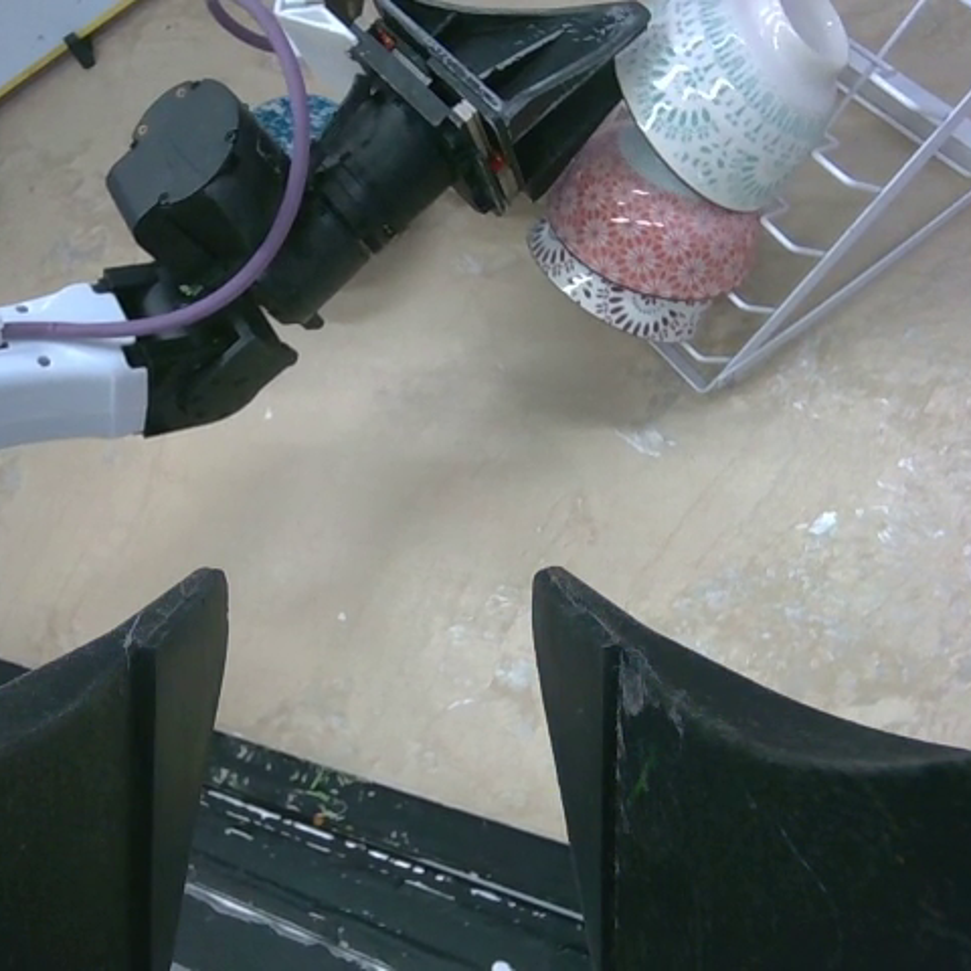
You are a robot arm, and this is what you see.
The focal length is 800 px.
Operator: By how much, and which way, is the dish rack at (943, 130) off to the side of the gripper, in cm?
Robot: For the fingers to line up with the dish rack at (943, 130), the hand should shift 24.9 cm right.
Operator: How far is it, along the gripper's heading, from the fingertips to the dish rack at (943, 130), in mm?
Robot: Depth-wise, along the approach, the dish rack at (943, 130) lies in front of the fingers by 261 mm.
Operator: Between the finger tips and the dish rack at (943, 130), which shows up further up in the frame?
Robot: The dish rack at (943, 130) is further up in the frame.
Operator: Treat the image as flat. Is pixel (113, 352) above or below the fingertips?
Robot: Pixel (113, 352) appears above the fingertips in the image.
